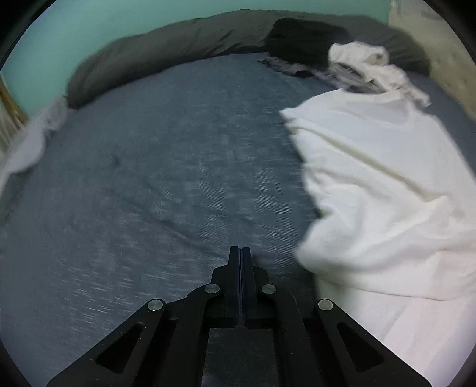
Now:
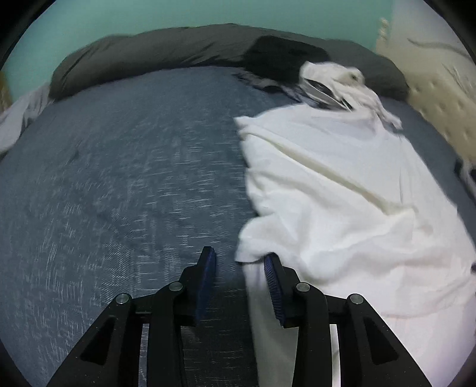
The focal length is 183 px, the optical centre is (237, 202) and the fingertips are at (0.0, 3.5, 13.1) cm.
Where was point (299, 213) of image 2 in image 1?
[356, 207]
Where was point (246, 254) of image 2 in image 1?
[313, 251]
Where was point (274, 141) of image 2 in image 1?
[322, 134]
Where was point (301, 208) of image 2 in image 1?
[357, 202]
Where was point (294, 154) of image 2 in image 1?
[342, 146]
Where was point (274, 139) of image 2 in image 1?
[322, 132]
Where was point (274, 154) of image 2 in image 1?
[327, 149]
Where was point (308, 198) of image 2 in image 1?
[362, 191]
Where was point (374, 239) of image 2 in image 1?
[416, 227]
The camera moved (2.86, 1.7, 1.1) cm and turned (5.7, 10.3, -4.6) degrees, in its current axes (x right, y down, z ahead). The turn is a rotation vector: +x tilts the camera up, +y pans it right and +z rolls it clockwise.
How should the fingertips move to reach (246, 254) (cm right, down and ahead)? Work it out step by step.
Match in image 1: (313, 251)
Lens distortion: too large to triangulate
Depth by eye: about 13.2 cm
Right of the camera: about 0.7 cm
Down from the camera: about 3.9 cm
Offset = (right, down, depth) - fingertips = (0.7, 3.9, 13.2) - (0.0, 3.5, 13.1) = (0.7, 0.4, 0.1) cm
Would closing now pinch that exact spot? yes
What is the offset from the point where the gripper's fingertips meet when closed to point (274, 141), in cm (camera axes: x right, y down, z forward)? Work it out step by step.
Match in image 1: (322, 134)
Lens distortion: too large to triangulate
Depth by eye: about 20.1 cm
Right of the camera: about 4.2 cm
Down from the camera: about -7.0 cm
Offset = (right, down, depth) - fingertips = (4.2, -7.0, 20.1) - (0.0, 3.5, 13.1) = (4.2, -10.5, 7.0) cm
Would closing now pinch that exact spot? no
